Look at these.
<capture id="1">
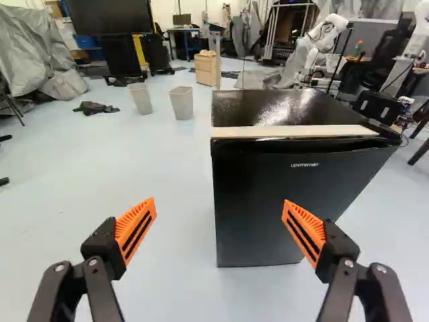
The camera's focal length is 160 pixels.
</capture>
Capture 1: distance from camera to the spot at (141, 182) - 1.34 meters
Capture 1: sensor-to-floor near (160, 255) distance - 0.90 meters
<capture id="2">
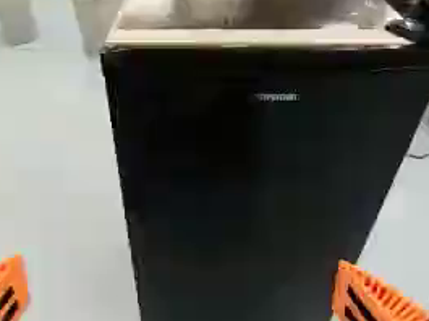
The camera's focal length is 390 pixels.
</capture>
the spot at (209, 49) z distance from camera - 0.53 meters
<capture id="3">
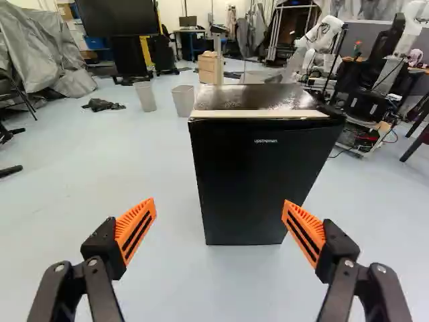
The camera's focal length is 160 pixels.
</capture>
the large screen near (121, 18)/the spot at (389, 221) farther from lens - the large screen near (121, 18)
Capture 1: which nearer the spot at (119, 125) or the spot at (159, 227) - the spot at (159, 227)
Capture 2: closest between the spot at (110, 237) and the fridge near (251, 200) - the fridge near (251, 200)
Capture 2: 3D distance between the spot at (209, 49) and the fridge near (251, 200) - 0.27 meters
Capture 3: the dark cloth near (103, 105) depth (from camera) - 2.59 meters
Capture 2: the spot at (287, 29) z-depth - 0.60 meters
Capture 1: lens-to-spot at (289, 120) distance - 0.46 meters
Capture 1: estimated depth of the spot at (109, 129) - 2.05 meters
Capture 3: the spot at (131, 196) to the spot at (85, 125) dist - 1.76 meters
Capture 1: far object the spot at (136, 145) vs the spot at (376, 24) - the spot at (376, 24)
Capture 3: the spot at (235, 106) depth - 0.56 meters
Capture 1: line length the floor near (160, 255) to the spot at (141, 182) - 0.66 meters
